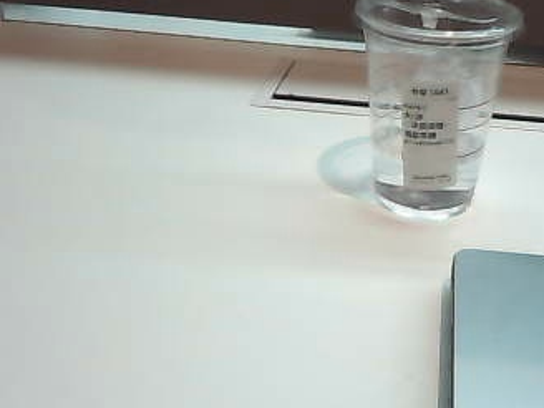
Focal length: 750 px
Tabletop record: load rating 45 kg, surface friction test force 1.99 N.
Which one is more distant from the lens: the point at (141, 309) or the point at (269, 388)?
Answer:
The point at (141, 309), it's more distant.
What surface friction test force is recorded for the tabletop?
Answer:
1.99 N
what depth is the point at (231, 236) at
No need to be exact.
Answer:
Approximately 17 inches.
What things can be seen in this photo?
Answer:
A clear cup with a printed label and a flat blue-grey object with a rounded corner are on a pale tabletop that has a dark slot in it.
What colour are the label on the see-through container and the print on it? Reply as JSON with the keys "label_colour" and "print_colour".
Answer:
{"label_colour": "white", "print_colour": "black"}
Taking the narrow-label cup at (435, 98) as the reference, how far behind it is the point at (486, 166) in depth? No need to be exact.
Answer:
Around 4 inches deeper.
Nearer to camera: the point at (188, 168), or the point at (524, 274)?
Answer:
The nearer one is the point at (524, 274).
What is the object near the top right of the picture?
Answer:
A clear plastic cup
